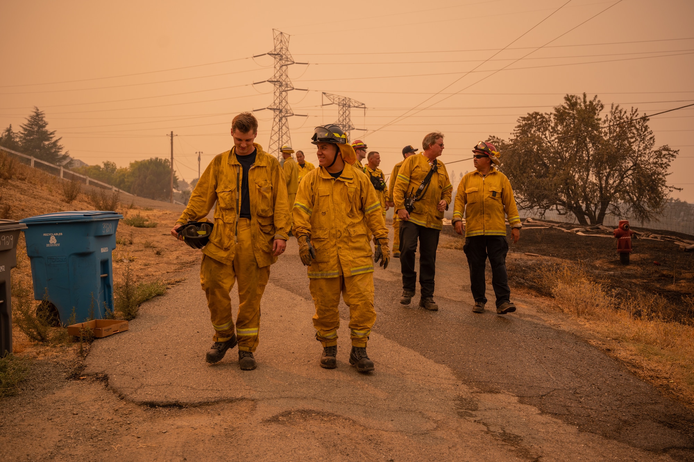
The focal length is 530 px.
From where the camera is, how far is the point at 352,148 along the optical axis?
188 inches

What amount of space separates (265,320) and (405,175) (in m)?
2.68

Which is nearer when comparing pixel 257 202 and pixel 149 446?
pixel 149 446

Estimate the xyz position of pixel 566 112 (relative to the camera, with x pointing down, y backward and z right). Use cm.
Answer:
(-654, -2892, 1211)

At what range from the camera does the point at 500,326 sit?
640 cm

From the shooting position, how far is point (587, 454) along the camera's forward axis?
3223mm

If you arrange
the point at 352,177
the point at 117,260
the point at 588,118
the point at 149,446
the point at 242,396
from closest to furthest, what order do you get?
the point at 149,446 → the point at 242,396 → the point at 352,177 → the point at 117,260 → the point at 588,118

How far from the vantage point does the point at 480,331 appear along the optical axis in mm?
6160

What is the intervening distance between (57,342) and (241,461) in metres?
3.12

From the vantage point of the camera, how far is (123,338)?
531 cm

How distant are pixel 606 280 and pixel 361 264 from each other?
7.44 metres

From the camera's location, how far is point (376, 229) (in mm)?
4738

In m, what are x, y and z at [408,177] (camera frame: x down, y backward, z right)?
(-0.72, -7.10, 0.84)

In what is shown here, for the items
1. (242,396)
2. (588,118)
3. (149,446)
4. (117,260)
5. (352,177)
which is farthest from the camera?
(588,118)

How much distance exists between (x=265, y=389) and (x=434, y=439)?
136cm

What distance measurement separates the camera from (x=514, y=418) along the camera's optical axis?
3752 millimetres

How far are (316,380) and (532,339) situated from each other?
2.86 meters

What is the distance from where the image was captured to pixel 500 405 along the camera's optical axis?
158 inches

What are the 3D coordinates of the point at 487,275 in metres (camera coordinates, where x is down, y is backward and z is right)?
(0.89, -10.56, 2.83)

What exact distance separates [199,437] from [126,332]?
274 cm

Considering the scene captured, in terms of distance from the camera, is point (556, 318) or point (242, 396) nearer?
point (242, 396)

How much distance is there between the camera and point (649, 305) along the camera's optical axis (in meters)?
8.12

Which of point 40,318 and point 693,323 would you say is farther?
point 693,323
